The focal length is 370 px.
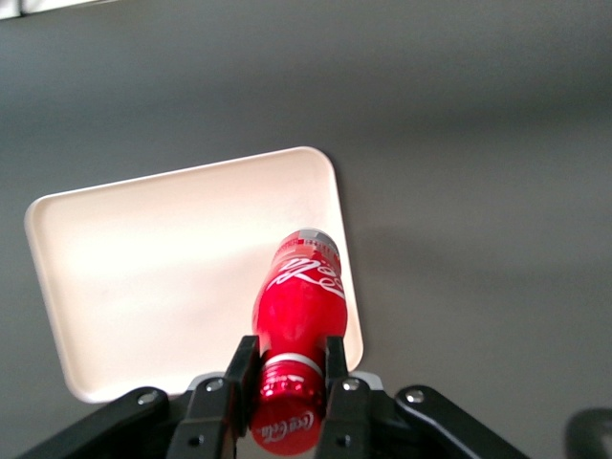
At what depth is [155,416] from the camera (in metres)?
0.10

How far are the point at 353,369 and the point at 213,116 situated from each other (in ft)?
1.07

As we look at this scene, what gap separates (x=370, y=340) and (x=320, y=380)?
30.6 cm

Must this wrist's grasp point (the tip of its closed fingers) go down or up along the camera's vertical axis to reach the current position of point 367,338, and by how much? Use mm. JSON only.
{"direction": "down", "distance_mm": 71}

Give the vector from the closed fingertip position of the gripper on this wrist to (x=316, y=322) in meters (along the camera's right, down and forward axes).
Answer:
(0.012, -0.015, -0.002)

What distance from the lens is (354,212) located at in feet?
1.32

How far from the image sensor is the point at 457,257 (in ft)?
1.31

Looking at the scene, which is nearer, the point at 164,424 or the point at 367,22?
the point at 164,424

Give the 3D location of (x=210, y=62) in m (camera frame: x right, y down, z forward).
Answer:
(-0.107, -0.180, 0.393)

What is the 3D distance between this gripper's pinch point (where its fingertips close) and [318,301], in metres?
0.03

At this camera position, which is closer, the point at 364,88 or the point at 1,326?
the point at 364,88

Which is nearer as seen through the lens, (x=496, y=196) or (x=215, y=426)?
(x=215, y=426)

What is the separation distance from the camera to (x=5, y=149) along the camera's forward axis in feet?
1.39

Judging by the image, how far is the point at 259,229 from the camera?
0.41 meters

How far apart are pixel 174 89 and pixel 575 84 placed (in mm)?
416

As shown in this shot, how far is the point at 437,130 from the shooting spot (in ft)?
1.26

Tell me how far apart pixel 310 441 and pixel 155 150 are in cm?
37.1

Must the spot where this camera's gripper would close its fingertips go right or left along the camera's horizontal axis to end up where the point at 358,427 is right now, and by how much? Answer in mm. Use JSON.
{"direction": "right", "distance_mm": 20}

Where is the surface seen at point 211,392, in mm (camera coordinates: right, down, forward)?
(-29, 47, 107)

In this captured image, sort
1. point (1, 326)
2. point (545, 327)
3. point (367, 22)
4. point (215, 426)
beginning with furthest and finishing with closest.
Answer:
point (1, 326)
point (545, 327)
point (367, 22)
point (215, 426)

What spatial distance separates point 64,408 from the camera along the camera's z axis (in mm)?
462

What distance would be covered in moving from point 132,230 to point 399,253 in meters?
0.30

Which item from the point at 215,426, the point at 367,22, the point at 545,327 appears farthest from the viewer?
the point at 545,327

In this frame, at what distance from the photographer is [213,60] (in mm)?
393

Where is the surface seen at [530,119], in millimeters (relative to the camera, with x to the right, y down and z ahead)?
(226, -114, 375)

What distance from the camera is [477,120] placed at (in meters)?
0.38

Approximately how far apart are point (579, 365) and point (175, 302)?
0.46m
